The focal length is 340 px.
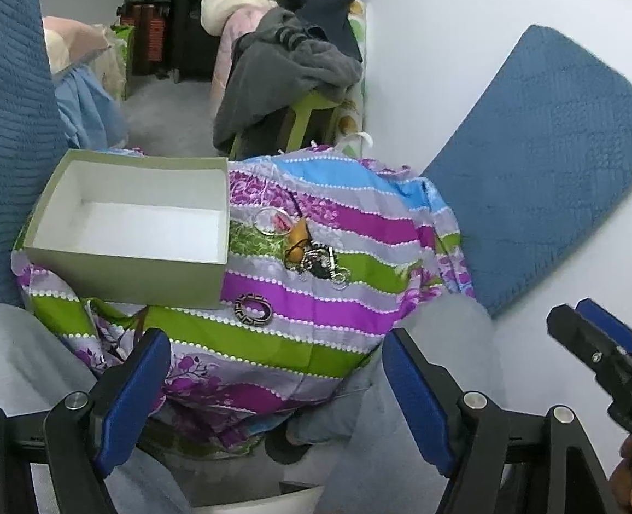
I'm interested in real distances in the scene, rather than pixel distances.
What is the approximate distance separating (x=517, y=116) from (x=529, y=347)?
1.389 feet

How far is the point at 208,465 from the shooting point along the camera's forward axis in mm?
624

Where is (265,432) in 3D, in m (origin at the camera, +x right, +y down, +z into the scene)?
(-0.103, 0.395, 0.678)

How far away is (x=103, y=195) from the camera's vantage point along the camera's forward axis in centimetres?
44.3

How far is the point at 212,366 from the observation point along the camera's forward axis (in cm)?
38.6

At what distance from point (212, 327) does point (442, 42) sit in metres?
0.843

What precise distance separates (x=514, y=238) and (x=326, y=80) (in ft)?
2.076

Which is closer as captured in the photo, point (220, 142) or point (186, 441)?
point (186, 441)

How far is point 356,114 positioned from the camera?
1.074m

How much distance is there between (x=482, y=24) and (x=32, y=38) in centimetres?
85.8

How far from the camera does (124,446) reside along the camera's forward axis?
67mm

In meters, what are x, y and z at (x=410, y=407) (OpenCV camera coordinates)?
(0.030, 0.047, 0.095)

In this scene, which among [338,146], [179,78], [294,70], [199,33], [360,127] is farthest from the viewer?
[179,78]

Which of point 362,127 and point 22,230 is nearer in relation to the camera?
point 22,230

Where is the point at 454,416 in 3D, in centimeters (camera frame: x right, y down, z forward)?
(3.7, 4.1, 7.5)

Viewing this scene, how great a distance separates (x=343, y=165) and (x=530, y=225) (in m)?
0.387

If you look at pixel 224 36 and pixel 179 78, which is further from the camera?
pixel 179 78

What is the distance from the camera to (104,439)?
0.059 metres

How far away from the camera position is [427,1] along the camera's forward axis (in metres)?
0.714

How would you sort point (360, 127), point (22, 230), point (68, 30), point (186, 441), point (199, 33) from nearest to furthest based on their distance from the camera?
point (22, 230)
point (68, 30)
point (186, 441)
point (360, 127)
point (199, 33)

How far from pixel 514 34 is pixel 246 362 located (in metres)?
0.770

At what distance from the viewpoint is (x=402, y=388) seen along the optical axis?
0.102 meters

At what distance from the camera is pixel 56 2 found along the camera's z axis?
122.3cm
